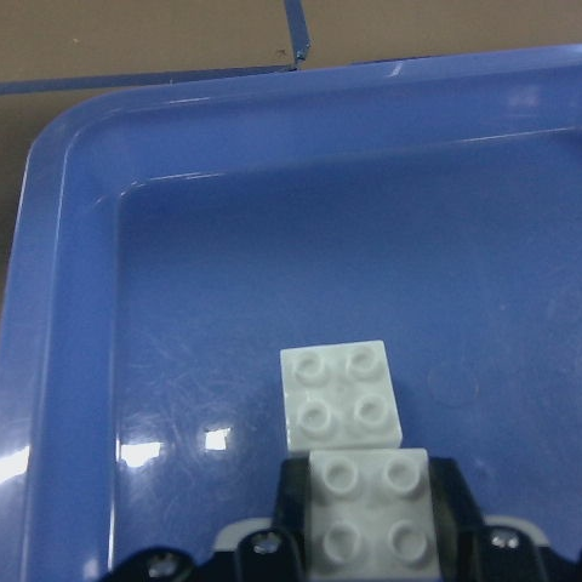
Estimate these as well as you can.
How far are the pincers' tips from the block at <340, 397>? No need to be exact.
-> 3 centimeters
